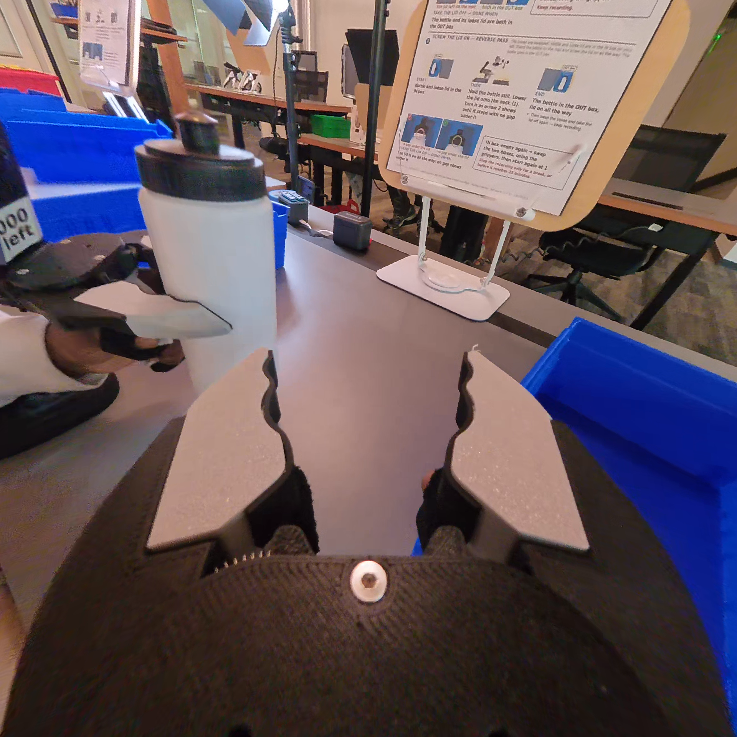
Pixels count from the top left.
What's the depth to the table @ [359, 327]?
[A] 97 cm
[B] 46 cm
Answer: B
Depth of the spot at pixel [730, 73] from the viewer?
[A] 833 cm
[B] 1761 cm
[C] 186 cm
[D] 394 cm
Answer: D
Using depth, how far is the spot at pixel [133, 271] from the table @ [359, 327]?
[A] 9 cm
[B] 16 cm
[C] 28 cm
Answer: C
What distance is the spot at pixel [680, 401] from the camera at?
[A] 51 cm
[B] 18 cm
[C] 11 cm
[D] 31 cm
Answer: D
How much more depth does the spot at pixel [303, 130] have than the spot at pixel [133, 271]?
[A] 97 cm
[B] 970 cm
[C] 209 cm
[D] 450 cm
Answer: C
